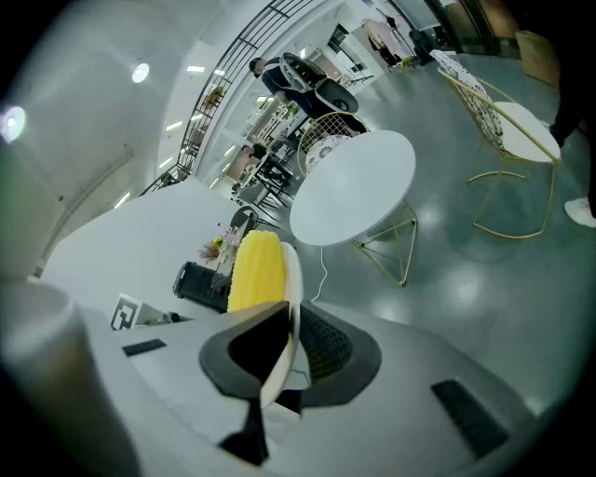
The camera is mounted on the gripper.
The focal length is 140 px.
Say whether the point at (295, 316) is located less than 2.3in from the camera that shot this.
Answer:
No
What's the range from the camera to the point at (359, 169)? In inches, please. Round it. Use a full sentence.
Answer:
Looking through the camera, the point at (359, 169) is about 17in away.
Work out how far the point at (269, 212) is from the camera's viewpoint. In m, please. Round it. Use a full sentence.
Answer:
The point at (269, 212) appears at a camera distance of 2.92m.
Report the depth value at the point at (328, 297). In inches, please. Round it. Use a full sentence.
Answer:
The distance from the camera to the point at (328, 297) is 40in.
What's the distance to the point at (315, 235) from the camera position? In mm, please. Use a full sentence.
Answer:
The distance from the camera to the point at (315, 235) is 429mm.
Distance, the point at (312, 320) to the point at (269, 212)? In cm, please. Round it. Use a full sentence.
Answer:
The point at (269, 212) lies at a distance from the point at (312, 320) of about 294cm.
